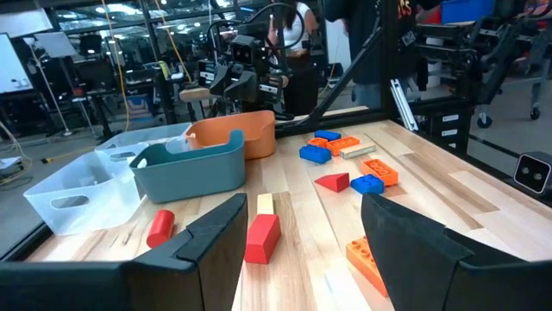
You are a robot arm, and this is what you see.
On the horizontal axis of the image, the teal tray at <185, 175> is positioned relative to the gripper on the left.
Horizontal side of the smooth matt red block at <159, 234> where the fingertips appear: right
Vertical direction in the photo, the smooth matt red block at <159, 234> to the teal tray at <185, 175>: up.
